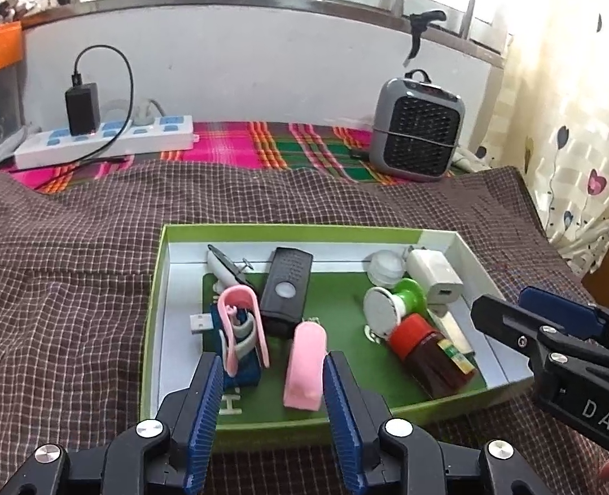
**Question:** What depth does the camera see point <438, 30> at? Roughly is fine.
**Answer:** 50 cm

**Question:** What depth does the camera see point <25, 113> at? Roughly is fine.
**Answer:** 47 cm

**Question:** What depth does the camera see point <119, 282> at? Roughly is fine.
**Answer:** 22 cm

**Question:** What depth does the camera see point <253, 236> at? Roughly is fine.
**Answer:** 24 cm

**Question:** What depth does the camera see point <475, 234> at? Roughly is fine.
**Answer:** 35 cm

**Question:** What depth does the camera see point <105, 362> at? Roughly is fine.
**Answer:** 17 cm

